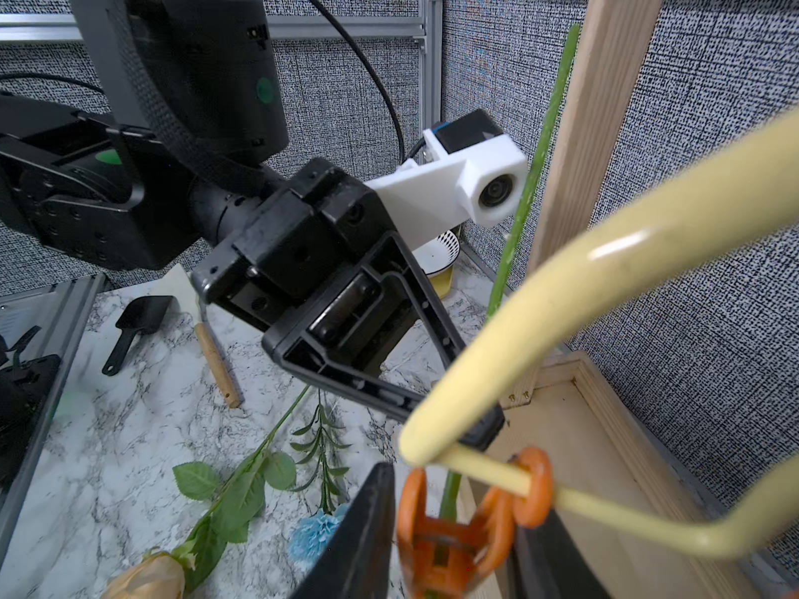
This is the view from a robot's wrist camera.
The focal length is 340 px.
Question: What lateral and vertical jog brings the TCP onto the line toward the blue flower located at column 313, row 533 in cm? A rough figure will do. Tell me briefly.
Answer: Go 13 cm to the left and 26 cm down.

Question: How deep is the blue flower located at column 313, row 533 relative to the fingertips, in the gripper's pointing direction in cm? A rough figure will do. Tell me briefly.
Answer: The blue flower located at column 313, row 533 is 13 cm ahead.

Question: Left of the end effector or right of it, where's the orange clip located at column 503, row 510? Tell me briefly.
Answer: Looks like right.

Question: How far off is the orange clip located at column 503, row 510 from whoever took this picture in cm? A rough figure will do. Tell me briefly.
Answer: It's about 8 cm away.

